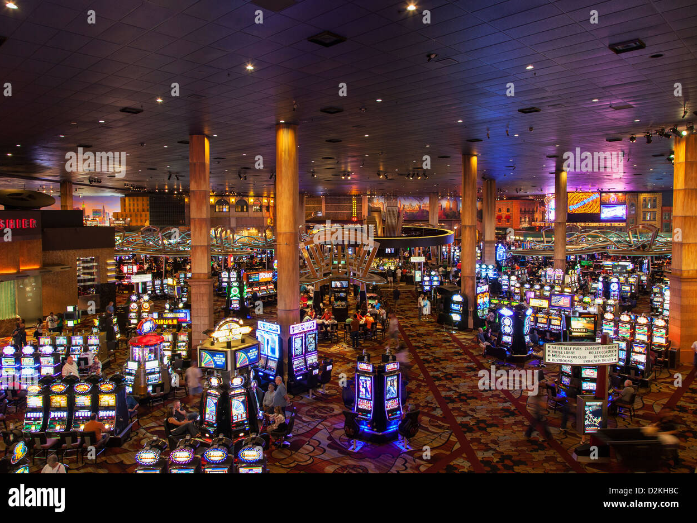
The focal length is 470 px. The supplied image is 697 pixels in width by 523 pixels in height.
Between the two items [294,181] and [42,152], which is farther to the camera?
[42,152]

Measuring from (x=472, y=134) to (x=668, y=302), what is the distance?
10725 mm

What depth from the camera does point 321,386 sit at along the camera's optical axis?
13086mm

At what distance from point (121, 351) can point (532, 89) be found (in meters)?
15.7

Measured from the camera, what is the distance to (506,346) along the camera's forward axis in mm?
15595

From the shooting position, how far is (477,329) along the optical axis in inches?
790

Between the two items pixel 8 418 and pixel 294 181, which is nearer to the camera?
pixel 8 418

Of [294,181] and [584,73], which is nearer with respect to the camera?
[584,73]

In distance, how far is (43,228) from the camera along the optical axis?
22.6 m

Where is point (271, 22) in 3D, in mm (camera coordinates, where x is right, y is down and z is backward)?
(-1138, -3538, -6961)

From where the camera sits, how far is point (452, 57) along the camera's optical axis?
337 inches

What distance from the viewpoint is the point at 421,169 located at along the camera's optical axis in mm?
26358

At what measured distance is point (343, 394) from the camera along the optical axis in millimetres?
10812

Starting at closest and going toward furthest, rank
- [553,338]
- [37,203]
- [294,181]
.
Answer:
[294,181] → [553,338] → [37,203]

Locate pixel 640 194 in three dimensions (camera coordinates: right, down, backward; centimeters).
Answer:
(3460, -789, -5606)

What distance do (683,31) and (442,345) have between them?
12.2m

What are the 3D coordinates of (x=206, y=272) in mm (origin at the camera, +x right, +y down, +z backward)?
(-4688, 363, -15529)

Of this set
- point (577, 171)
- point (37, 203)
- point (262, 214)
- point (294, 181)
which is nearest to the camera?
point (294, 181)

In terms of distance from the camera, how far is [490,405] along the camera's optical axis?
37.9ft

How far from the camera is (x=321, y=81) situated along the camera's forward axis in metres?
9.97

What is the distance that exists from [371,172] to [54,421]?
71.7 feet

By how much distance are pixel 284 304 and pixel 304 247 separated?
28.9ft

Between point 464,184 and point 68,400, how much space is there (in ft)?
55.9
